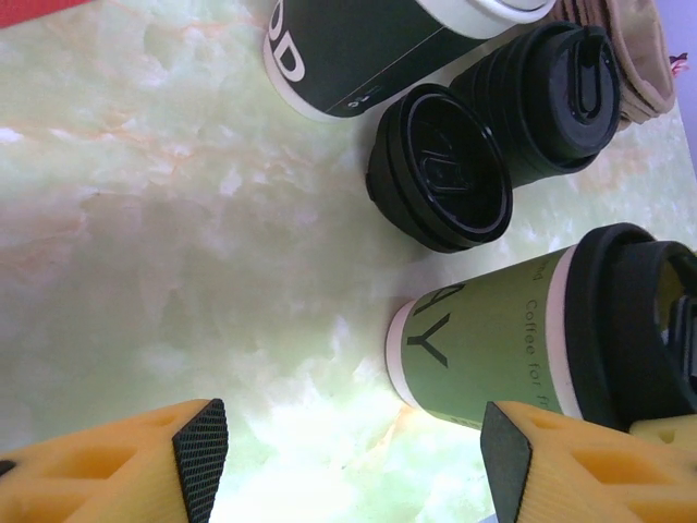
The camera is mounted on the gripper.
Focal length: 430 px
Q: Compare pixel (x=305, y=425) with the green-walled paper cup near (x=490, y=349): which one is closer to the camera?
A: green-walled paper cup near (x=490, y=349)
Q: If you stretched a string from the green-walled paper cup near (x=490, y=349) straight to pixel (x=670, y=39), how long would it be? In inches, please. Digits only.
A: 29.4
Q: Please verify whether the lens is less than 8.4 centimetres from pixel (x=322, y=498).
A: No.
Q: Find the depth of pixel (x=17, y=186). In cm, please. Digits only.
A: 14.5
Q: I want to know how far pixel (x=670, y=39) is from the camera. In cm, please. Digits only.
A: 64.1
